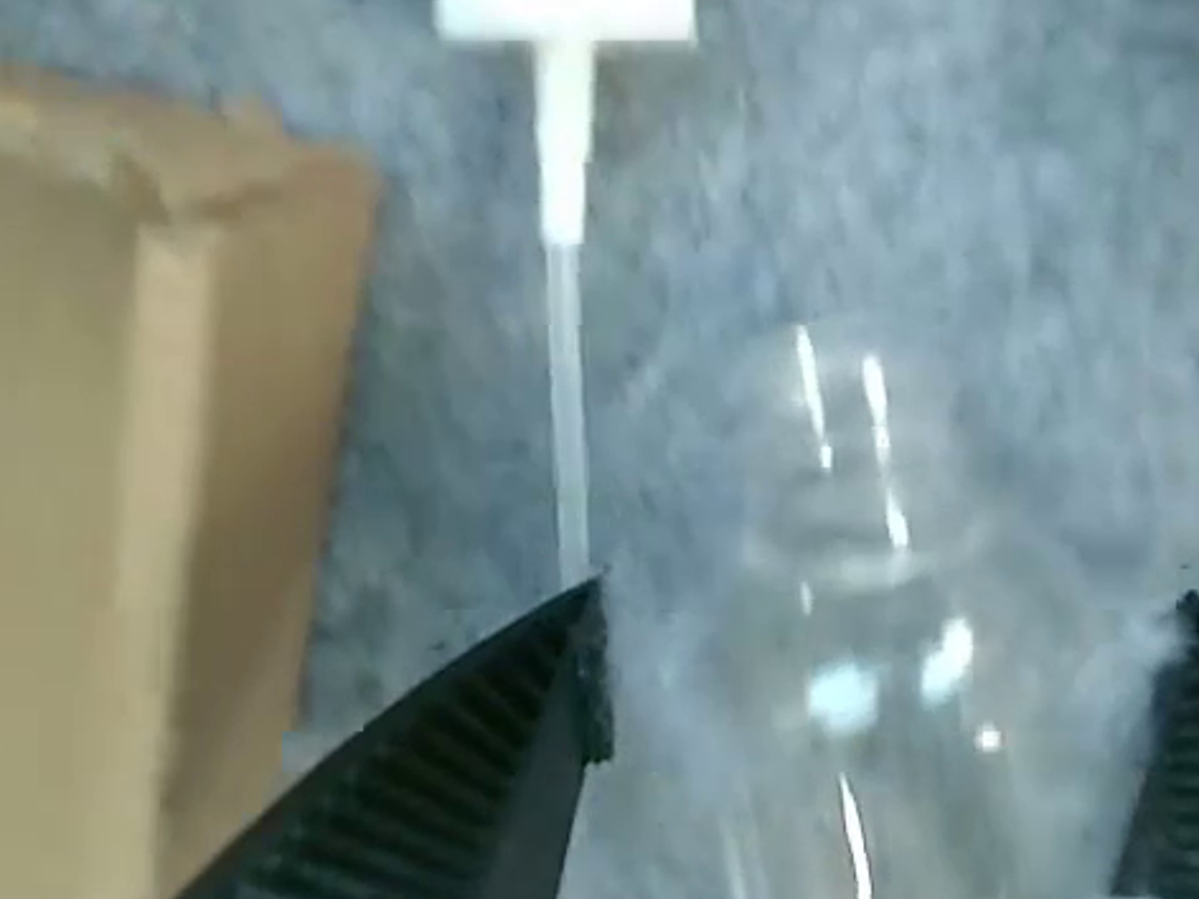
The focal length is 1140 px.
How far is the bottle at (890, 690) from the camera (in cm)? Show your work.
Real span ≈ 3.7 cm
Edge pixels: (722, 690), (1042, 690)
Span in pixels = 1042 - 722 = 320 px
Distance from the camera = focal length × real span / span in pixels = 1140 × 3.7 / 320 = 13.2 cm
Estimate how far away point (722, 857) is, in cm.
14.5
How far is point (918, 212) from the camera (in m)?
0.116
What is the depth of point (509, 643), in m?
0.120
